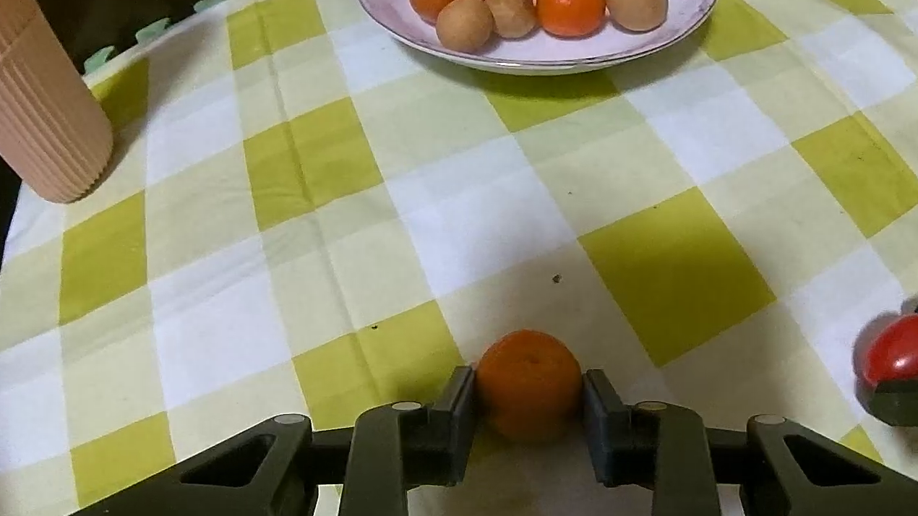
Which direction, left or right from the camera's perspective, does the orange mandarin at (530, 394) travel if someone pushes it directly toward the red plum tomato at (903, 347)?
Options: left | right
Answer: right
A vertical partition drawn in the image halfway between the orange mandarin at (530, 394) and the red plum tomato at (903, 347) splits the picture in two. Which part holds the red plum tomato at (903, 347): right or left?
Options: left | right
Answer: right
